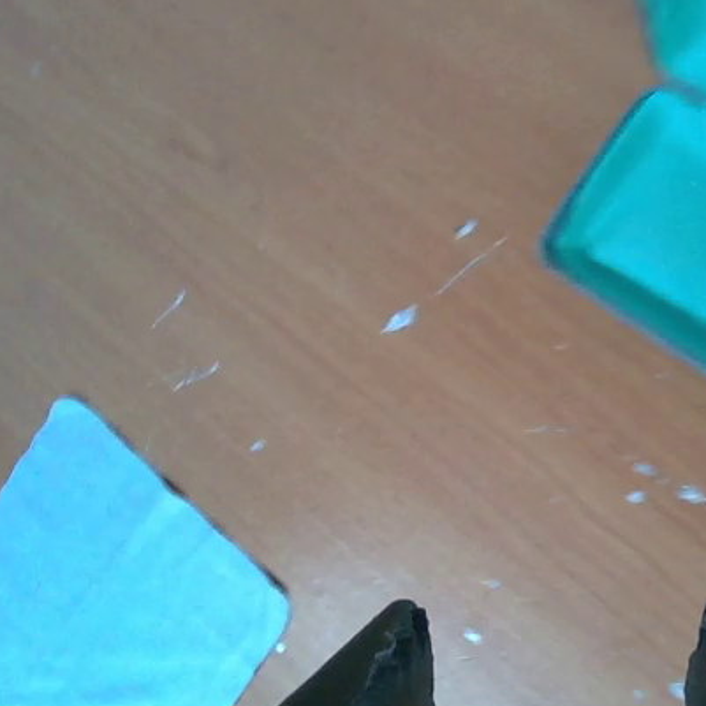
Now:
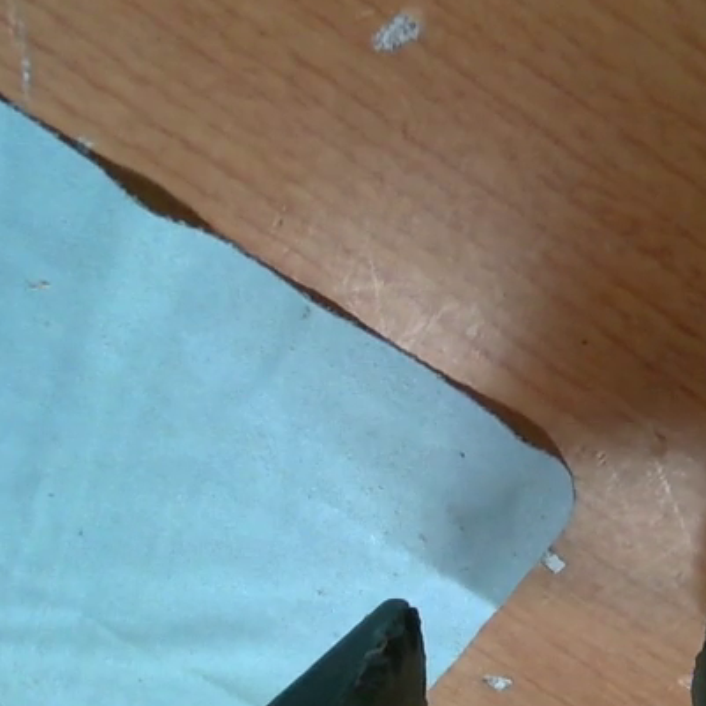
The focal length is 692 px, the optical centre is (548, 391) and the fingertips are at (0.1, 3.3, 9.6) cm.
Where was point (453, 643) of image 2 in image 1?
[232, 696]
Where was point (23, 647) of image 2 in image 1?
out of view
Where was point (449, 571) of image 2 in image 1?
[238, 652]
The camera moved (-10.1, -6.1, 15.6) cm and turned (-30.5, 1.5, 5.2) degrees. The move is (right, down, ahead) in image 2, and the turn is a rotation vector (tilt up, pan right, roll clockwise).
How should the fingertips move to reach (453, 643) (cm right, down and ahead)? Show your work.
In image 1: (232, 696)
Lens distortion: small
Corrected for the turn = (232, 696) rotated by (30.5, -1.5, -5.2) degrees = (249, 337)
Parallax in y = 337 - 643 = -306 px
Pixels from centre = 337 - 391 = -54 px
Depth = (focal length × move down - pixels from centre × move ahead) / parallax = (692 × (-6.1) - (-54) × 15.6) / (-306) = (-4221.2 - (-842.4)) / (-306) = -3378.8 / (-306) = 11.0 cm
Right of the camera = (x - centre x) × depth / focal length = (453 - 548) × 11.0 / 692 = -1.5 cm
Down from the camera = (y - centre y) × depth / focal length = (643 - 391) × 11.0 / 692 = 4.0 cm
From the fingertips = (right, down, depth) - fingertips = (-1.5, 4.0, 11.0) - (0.1, 3.3, 9.6) = (-1.6, 0.7, 1.4) cm
Is that point where the fingertips would close? maybe
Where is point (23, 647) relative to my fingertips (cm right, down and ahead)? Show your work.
In image 1: out of view, so can't triangulate
Estimated depth ≈ 13.8 cm
Right of the camera ≈ -10.6 cm
Down from the camera ≈ 5.2 cm
From the fingertips = (right, down, depth) - fingertips = (-10.6, 5.2, 13.8) - (0.1, 3.3, 9.6) = (-10.7, 1.9, 4.2) cm
Is that point where the fingertips would close? no
